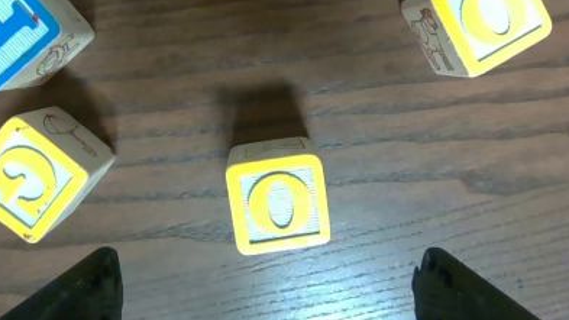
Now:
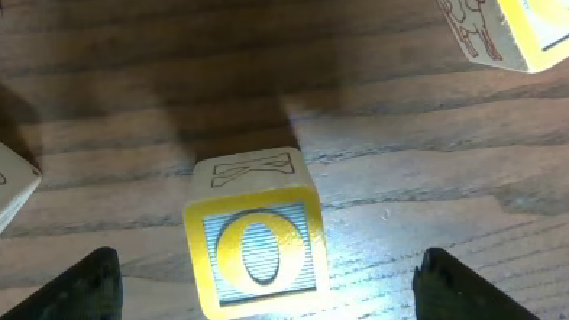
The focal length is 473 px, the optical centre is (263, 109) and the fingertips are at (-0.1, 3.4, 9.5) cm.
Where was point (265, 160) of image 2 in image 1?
[283, 143]
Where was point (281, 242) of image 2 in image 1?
[295, 196]
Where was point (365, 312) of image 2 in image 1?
[360, 271]
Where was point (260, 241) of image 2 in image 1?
[280, 195]
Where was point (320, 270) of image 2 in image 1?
[323, 219]
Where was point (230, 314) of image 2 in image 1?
[258, 250]
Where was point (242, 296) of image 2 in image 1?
[266, 237]
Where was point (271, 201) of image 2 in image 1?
[288, 166]
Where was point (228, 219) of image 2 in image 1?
[257, 178]
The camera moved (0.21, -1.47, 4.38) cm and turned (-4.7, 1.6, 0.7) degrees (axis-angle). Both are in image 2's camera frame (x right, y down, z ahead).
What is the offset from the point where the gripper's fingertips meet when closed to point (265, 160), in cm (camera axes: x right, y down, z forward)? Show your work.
Match in image 1: (283, 143)
Lens distortion: small
With the camera's turn undone = (283, 143) rotated by (4.7, -1.6, -0.7) degrees = (270, 104)
Disparity in y = 104 - 160 = -56 px
Pixels from centre = 104 - 109 = -5 px
Depth = (focal length * move down - pixels from centre * move ahead) / disparity = (473 * (-1.47) - (-5) * 4.38) / (-56) = (-695.31 - (-21.9)) / (-56) = -673.41 / (-56) = 12.0 cm
Right of the camera = (x - centre x) * depth / focal length = (265 - 263) * 12.0 / 473 = 0.1 cm
Down from the camera = (y - centre y) * depth / focal length = (160 - 109) * 12.0 / 473 = 1.3 cm
From the fingertips = (right, down, depth) - fingertips = (0.1, 1.3, 12.0) - (-0.1, 3.4, 9.5) = (0.2, -2.1, 2.5) cm
Between the fingers? no
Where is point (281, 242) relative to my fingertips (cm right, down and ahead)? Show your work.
Match in image 1: (295, 196)
Lens distortion: small
With the camera's turn undone = (295, 196) rotated by (4.7, -1.6, -0.7) degrees = (282, 156)
Disparity in y = 156 - 242 = -86 px
Pixels from centre = 156 - 109 = 47 px
Depth = (focal length * move down - pixels from centre * move ahead) / disparity = (473 * (-1.47) - 47 * 4.38) / (-86) = (-695.31 - 205.86) / (-86) = -901.17 / (-86) = 10.5 cm
Right of the camera = (x - centre x) * depth / focal length = (281 - 263) * 10.5 / 473 = 0.4 cm
Down from the camera = (y - centre y) * depth / focal length = (242 - 109) * 10.5 / 473 = 3.0 cm
From the fingertips = (right, down, depth) - fingertips = (0.4, 3.0, 10.5) - (-0.1, 3.4, 9.5) = (0.5, -0.4, 1.0) cm
Between the fingers? maybe
